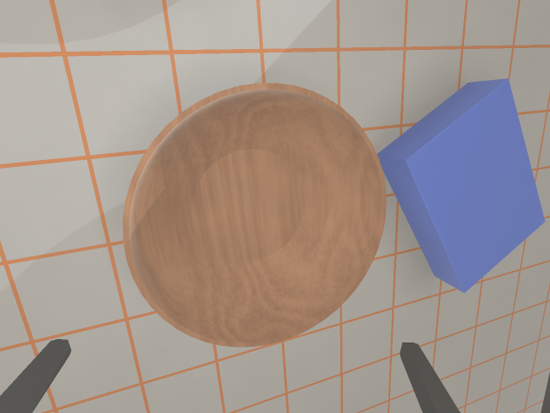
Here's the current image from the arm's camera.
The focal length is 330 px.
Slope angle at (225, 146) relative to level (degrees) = 37 deg
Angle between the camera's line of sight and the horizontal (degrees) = 65 deg
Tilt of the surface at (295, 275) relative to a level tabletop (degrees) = 45 deg
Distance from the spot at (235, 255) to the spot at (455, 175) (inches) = 5.9 inches
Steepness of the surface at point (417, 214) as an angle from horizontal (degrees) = 90 deg
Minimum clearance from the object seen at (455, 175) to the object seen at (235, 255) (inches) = 1.2 inches
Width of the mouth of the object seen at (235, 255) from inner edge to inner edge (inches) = 5.1 inches
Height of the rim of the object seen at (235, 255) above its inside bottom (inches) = 1.5 inches
